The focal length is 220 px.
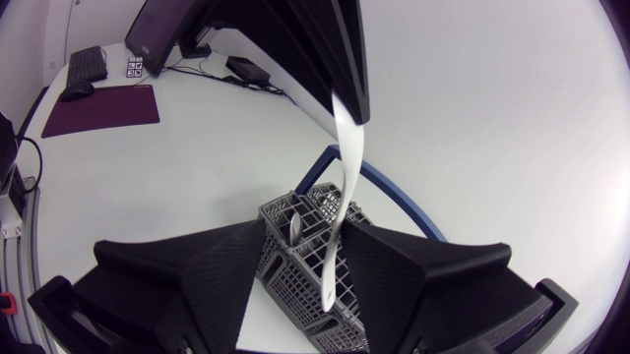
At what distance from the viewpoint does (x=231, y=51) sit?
120.0cm

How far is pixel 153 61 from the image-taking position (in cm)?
61.3

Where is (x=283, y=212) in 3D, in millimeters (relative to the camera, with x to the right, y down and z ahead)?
(-27, 56, 260)

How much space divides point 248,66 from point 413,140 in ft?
2.521

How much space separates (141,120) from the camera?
0.435 m

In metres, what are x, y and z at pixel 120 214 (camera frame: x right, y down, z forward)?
(-0.293, 0.078, 0.258)

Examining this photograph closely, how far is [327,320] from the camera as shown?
212 mm

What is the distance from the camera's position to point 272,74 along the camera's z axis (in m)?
1.012

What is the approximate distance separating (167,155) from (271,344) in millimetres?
396

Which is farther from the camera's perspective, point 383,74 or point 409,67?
point 383,74

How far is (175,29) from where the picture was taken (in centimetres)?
56.1

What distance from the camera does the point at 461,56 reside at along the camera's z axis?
1.549ft

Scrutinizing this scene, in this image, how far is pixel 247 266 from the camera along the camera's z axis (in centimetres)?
9.5

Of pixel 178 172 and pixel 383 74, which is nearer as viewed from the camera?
pixel 178 172

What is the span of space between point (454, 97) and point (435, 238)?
52.3 cm

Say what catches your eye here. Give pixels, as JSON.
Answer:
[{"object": "slim white plastic utensil", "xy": [346, 162]}]

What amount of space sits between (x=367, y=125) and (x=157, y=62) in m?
0.780

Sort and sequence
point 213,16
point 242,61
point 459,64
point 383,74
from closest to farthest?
point 213,16 → point 459,64 → point 383,74 → point 242,61
